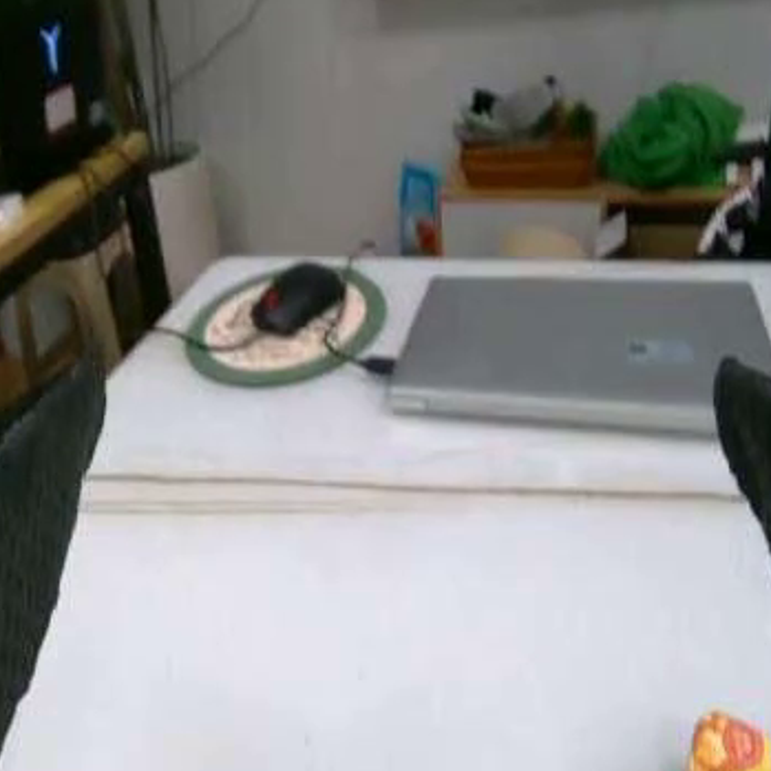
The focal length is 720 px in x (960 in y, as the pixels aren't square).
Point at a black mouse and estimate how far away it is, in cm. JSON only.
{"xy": [303, 290], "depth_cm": 78.5}
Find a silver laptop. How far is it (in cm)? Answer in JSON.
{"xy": [509, 350], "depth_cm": 64.2}
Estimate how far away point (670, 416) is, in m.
0.549
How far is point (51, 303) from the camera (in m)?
2.222
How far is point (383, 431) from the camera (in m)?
0.618
